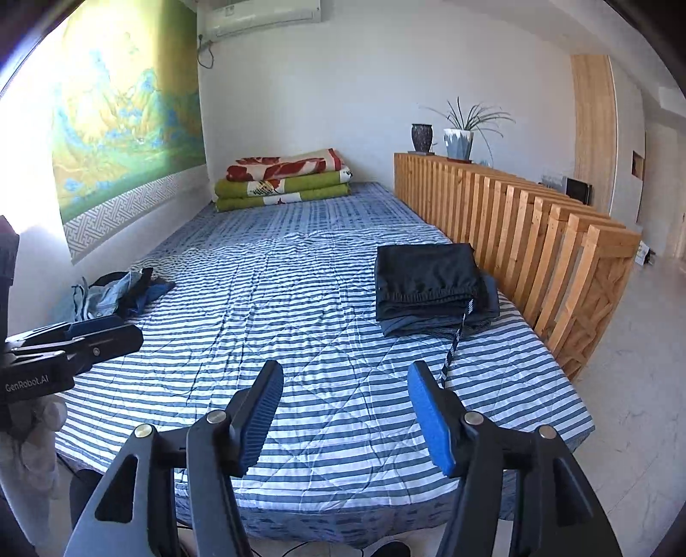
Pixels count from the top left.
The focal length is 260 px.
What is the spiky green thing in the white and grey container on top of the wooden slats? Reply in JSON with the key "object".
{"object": "potted plant"}
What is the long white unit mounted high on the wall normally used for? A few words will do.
Cooling or heating the room
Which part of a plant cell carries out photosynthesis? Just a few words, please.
The chloroplasts
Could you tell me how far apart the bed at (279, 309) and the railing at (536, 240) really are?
about 60.2 cm
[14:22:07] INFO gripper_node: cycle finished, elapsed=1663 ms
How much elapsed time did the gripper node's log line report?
The log line reported an elapsed time of 1663 ms.
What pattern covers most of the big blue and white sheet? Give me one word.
Stripes
